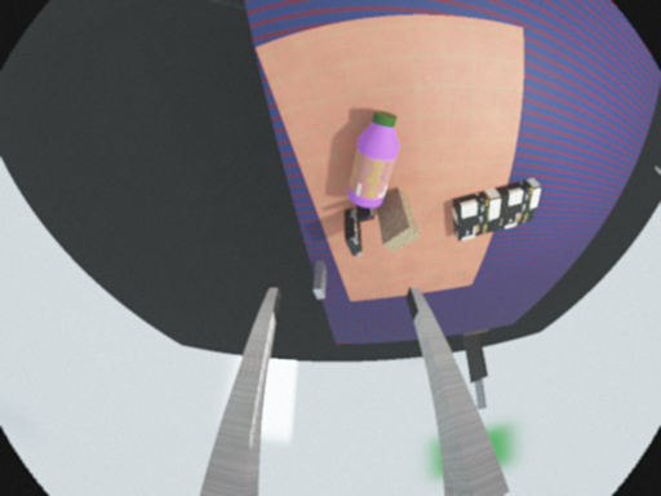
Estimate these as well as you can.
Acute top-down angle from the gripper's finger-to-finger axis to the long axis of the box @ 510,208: 25°
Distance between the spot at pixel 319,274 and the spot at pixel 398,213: 9 inches
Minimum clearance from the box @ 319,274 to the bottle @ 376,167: 8 inches
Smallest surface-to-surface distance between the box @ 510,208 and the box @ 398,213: 3 inches
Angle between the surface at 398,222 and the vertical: 0°
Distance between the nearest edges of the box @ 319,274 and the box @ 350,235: 5 inches
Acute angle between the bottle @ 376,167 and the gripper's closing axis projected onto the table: 85°
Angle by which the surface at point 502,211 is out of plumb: 90°
